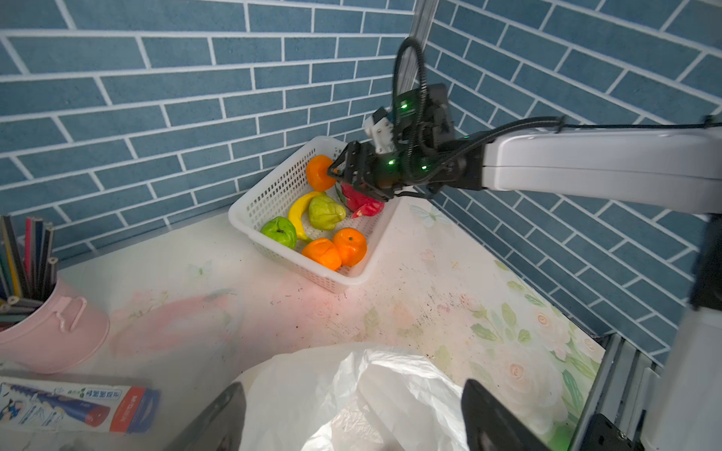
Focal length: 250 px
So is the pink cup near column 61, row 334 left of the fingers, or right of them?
left
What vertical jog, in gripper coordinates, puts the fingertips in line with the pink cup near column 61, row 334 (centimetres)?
down 14.9 centimetres
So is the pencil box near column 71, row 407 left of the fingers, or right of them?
left
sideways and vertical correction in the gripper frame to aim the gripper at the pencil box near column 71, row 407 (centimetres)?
left 35.1 centimetres, down 22.5 centimetres
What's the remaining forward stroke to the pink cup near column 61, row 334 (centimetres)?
17.0 centimetres
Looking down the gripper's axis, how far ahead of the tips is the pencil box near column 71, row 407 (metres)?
0.130 metres
